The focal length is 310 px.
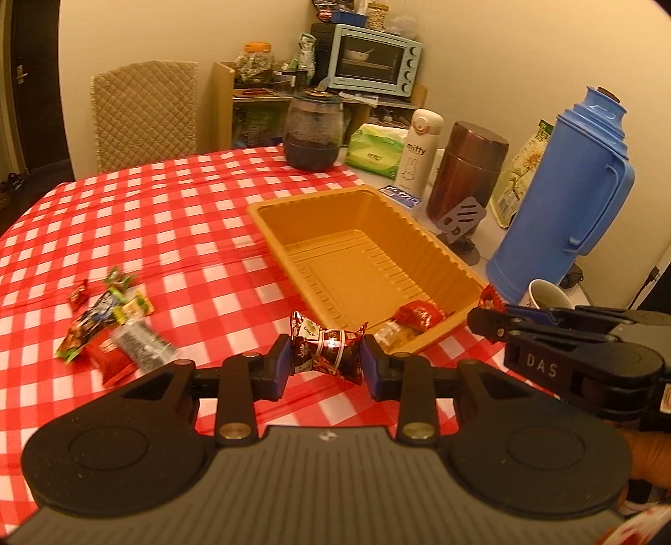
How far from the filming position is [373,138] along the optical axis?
26.35 inches

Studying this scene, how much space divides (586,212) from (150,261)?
588mm

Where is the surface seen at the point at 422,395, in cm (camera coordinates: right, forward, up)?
(2.5, 7.5, -3.5)

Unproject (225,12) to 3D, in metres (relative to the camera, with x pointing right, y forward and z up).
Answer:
(-0.432, 0.962, 1.077)

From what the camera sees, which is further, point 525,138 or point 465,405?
point 525,138

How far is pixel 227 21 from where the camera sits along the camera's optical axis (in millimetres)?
994

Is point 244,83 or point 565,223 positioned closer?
point 565,223

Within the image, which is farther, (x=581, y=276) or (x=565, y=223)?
(x=581, y=276)

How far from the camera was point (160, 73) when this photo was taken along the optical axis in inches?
34.62

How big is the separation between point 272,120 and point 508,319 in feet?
4.85

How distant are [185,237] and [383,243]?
0.977 feet

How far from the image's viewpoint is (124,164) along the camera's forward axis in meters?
0.99

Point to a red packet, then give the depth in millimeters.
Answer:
(420, 315), 340 millimeters

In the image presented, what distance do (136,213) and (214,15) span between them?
3.609 ft

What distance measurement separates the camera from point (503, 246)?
0.44 metres

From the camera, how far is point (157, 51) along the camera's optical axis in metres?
0.94

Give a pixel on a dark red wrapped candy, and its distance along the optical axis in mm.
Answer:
(329,350), 141 mm

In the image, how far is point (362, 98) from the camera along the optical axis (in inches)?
46.08

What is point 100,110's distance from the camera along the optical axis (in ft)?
2.68
